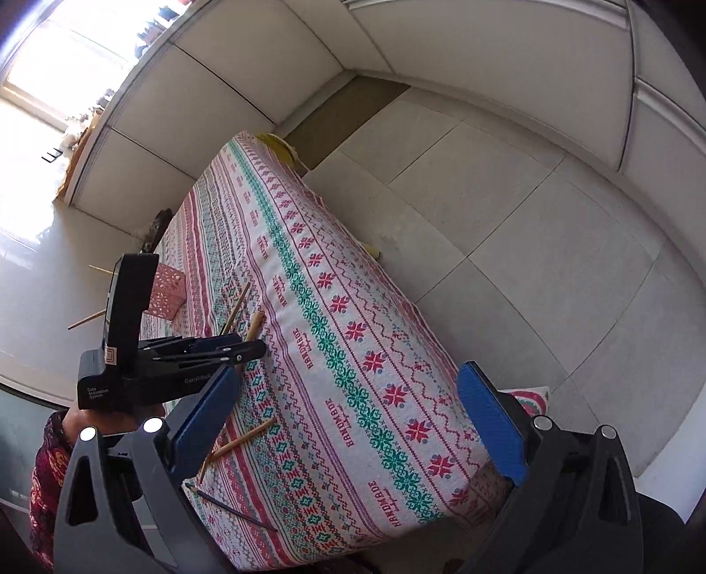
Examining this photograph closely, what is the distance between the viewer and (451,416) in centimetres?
15.3

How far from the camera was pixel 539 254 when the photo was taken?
0.414 meters

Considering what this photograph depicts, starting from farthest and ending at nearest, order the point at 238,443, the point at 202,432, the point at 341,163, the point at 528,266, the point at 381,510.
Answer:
the point at 341,163 > the point at 528,266 > the point at 238,443 > the point at 381,510 > the point at 202,432

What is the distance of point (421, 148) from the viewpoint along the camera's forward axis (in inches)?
25.34

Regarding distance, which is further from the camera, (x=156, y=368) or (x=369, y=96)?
(x=369, y=96)

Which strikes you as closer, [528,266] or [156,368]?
[156,368]

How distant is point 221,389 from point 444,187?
2.026ft

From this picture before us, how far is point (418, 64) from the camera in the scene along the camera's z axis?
21.58 inches

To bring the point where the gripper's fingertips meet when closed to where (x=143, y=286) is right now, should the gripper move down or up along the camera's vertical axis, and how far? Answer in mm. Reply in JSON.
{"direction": "up", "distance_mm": 40}

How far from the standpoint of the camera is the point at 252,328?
269 mm

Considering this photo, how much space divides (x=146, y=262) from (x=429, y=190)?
595 millimetres

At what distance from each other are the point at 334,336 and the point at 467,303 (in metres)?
0.350

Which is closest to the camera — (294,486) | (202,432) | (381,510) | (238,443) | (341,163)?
(202,432)

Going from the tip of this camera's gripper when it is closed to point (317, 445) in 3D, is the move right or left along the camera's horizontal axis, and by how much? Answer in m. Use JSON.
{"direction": "left", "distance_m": 0.025}

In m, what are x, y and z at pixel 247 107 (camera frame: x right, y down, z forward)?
(-0.412, -0.758, 0.876)

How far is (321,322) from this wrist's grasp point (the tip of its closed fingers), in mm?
99

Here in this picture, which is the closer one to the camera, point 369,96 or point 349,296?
point 349,296

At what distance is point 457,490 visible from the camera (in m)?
0.126

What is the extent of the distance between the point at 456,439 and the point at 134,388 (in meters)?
0.212

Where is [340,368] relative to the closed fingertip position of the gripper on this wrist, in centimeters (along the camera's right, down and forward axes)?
(-0.6, 2.2, 7.1)

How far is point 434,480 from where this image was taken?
13.6cm

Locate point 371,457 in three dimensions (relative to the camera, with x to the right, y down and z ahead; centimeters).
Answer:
(1.7, 11.5, 16.4)

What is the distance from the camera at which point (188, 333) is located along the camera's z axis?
37.2cm

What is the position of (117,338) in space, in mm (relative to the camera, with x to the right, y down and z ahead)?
(-154, 31, 131)

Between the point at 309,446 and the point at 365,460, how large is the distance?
52 millimetres

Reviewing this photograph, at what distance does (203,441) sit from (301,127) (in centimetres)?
126.6

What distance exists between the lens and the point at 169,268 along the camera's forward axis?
41.7cm
